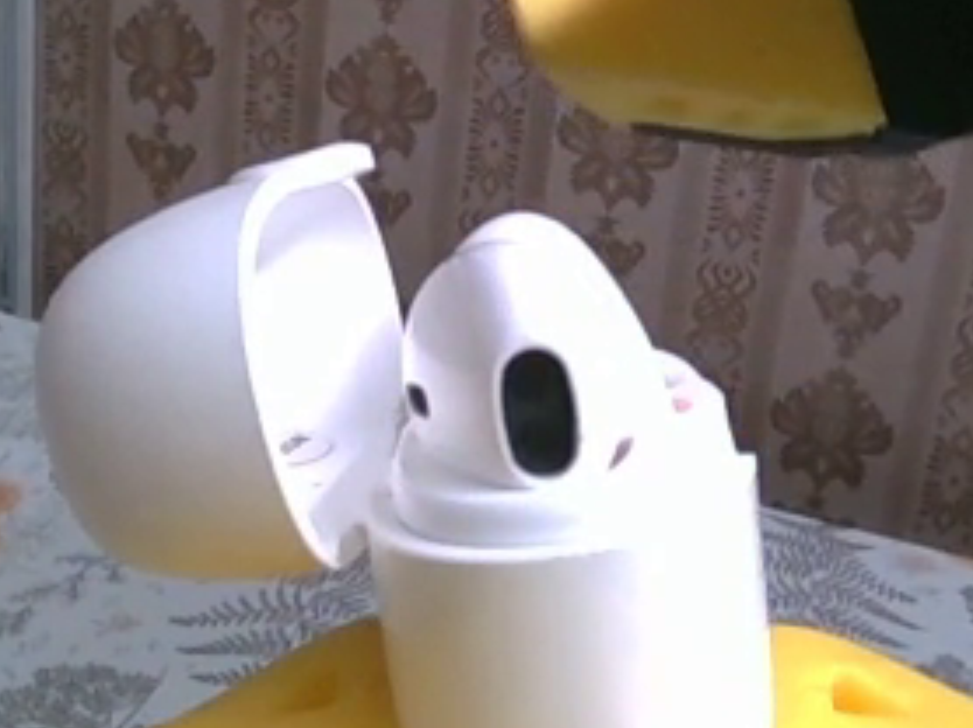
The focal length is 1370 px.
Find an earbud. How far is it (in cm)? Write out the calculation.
Location: (526, 383)
Endpoints: (434, 274), (614, 466)
Apparent size = sqrt((614 - 434)**2 + (466 - 274)**2) = 263 px
Physical size ~ 1.4 cm
Distance from the camera = focal length * physical size / apparent size = 1370 * 1.4 / 263 = 7.3 cm
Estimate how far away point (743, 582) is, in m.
0.070
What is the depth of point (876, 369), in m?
0.736
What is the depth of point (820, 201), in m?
0.721
